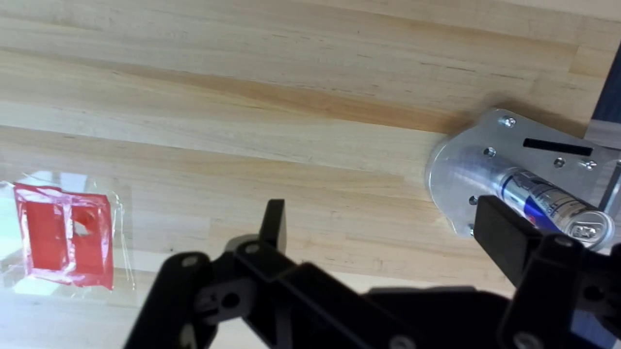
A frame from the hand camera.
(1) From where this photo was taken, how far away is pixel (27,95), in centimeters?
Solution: Its depth is about 44.5 centimeters.
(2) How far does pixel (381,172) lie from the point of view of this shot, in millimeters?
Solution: Approximately 489 millimeters.
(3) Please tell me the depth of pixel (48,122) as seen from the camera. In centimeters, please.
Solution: Around 45.7 centimeters.
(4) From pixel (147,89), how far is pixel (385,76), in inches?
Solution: Around 11.7 inches, point to point.
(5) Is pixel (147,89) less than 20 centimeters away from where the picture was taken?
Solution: No.
